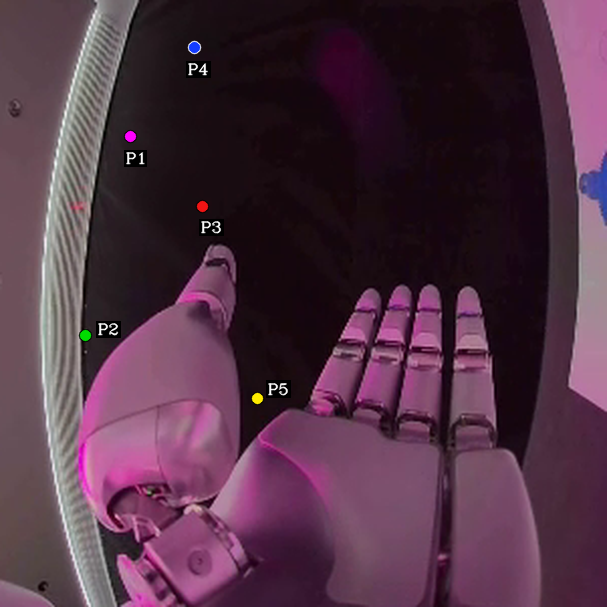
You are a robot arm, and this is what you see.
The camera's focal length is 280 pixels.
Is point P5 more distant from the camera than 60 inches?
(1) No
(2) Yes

1

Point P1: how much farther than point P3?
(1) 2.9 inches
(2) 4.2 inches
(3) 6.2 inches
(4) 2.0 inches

3

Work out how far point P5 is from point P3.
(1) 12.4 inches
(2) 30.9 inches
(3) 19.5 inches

3

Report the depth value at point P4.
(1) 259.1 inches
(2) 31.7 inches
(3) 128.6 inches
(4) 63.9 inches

2

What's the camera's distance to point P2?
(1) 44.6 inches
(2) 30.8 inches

1

